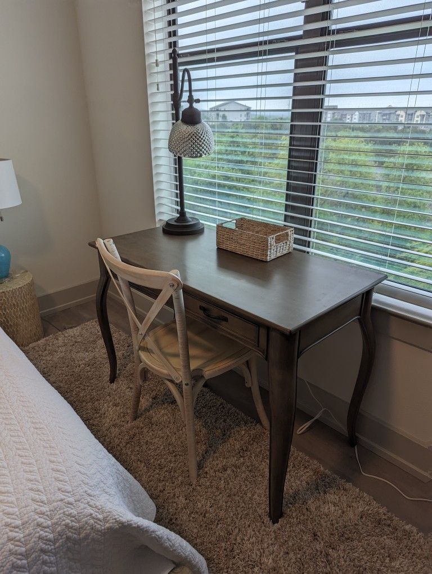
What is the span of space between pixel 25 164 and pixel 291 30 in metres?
1.83

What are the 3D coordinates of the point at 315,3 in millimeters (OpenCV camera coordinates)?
(362, -1033, 1417)

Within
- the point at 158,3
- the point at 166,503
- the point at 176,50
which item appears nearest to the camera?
the point at 166,503

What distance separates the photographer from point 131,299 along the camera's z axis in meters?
1.44

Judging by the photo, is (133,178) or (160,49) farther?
(133,178)

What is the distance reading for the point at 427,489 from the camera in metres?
1.46

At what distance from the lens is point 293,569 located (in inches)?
46.4

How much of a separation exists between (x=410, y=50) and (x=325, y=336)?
960 millimetres

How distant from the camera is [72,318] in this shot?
275cm

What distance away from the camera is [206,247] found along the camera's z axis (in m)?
1.66

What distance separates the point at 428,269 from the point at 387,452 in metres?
0.76

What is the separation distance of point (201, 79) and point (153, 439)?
1.71 metres

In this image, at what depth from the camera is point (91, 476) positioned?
0.87 m

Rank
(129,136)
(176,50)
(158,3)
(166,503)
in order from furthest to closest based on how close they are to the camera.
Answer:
(129,136), (158,3), (176,50), (166,503)

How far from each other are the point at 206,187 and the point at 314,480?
150 centimetres

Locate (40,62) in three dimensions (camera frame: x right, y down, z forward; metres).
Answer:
(-1.07, -1.37, 2.38)

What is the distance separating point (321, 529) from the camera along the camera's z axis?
1290mm

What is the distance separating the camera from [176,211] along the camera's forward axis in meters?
2.37

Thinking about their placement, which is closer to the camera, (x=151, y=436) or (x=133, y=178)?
(x=151, y=436)

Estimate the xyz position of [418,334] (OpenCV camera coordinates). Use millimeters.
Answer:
(722, 170, 1388)

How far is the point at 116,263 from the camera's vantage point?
1.29 m

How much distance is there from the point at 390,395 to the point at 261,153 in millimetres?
1179

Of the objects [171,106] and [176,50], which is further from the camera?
[171,106]
